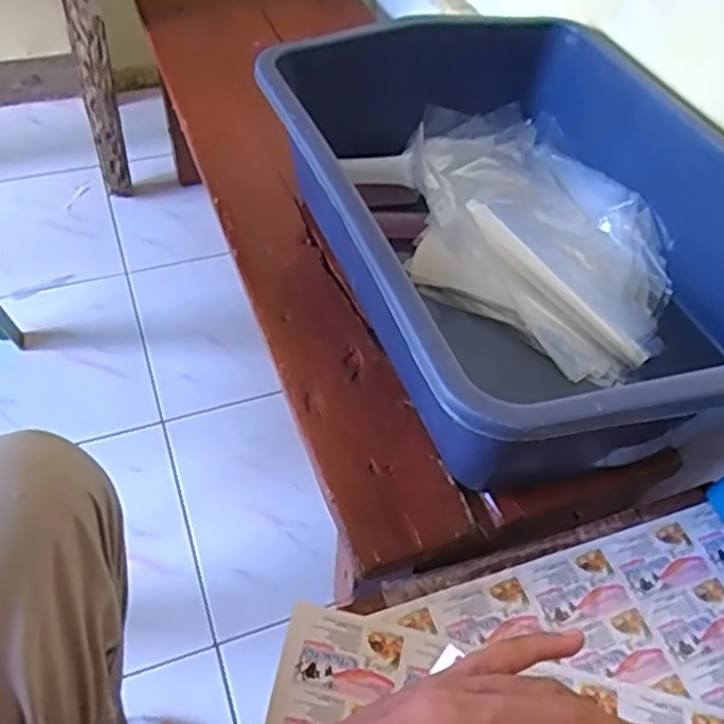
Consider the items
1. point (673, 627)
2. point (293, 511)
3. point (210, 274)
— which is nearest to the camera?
point (673, 627)

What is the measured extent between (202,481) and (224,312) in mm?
275

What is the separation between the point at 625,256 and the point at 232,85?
1.871 feet

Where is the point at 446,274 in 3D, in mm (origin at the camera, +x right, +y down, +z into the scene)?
(81, -84, 681)

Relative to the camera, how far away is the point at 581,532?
515 mm

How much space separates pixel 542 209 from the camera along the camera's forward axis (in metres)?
0.75

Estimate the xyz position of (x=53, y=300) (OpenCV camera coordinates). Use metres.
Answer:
(-0.463, -0.093, 1.062)

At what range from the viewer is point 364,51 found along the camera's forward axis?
71.8 cm

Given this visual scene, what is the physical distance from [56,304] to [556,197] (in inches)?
28.91

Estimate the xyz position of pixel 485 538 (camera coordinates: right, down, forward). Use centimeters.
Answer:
(9.1, 12.9, 52.0)

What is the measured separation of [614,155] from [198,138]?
1.864ft

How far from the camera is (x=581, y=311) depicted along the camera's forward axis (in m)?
0.63

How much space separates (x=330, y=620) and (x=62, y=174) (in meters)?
1.06

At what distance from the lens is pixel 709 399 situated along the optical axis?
0.42 metres

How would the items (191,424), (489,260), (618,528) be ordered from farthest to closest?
(191,424)
(489,260)
(618,528)

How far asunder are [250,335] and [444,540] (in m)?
0.56

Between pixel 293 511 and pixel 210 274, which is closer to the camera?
pixel 293 511

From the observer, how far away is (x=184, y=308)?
3.481ft

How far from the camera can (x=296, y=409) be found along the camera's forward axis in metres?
0.58

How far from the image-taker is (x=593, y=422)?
16.14 inches

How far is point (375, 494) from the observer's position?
528mm

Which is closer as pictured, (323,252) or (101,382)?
(323,252)

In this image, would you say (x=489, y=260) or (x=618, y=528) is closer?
(x=618, y=528)
